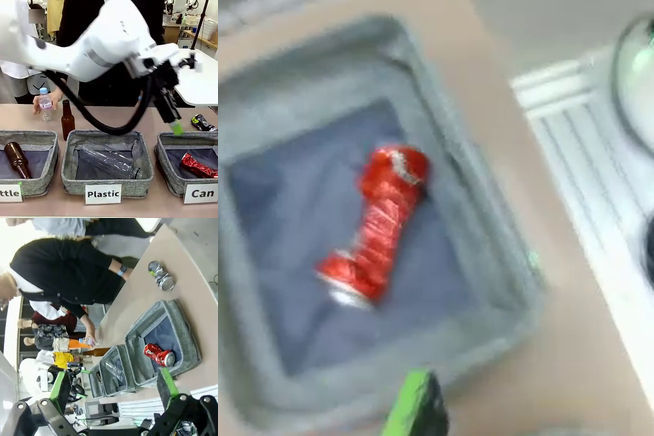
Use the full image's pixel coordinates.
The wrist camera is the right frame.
> Estimate the distance from the camera to the red can near column 372, row 222.
A. 38.7 cm B. 20.8 cm
A
> The red can near column 372, row 222 to the point at column 298, row 231, how far?
A. 8.0 cm B. 2.4 cm C. 4.4 cm
A
> I'd like the distance from the camera to the point at column 347, row 365.
A. 39.1 cm B. 26.9 cm
A
> is the camera less than 17 cm away from the point at column 596, row 341
A. Yes B. No
B
> Find the distance between the point at column 301, row 383 and the camera.
A. 38.4 cm B. 18.0 cm
A
> What's nearer the camera in this picture, the point at column 559, row 363 or the point at column 500, row 149?
A. the point at column 559, row 363 B. the point at column 500, row 149
A
> I want to know how far the point at column 406, row 234 is from the camera.
A. 42.5 cm B. 86.5 cm C. 20.9 cm D. 10.3 cm
A
> Checking: how far is the point at column 298, row 231 from my camera right now?
A. 21.2 cm B. 5.2 cm C. 43.0 cm D. 10.5 cm
C
